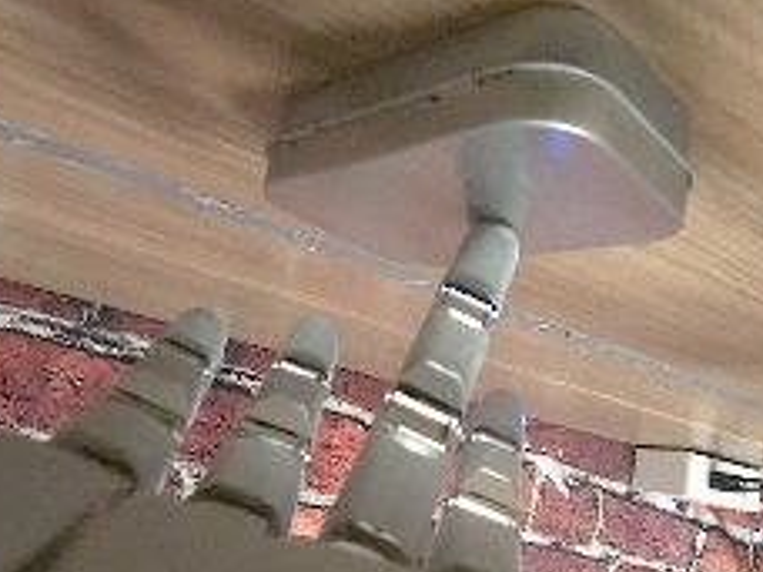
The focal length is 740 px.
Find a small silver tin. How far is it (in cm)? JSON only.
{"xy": [483, 132], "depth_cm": 13.3}
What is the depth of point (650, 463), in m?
0.799
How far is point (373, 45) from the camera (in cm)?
15.1
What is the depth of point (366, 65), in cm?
15.9
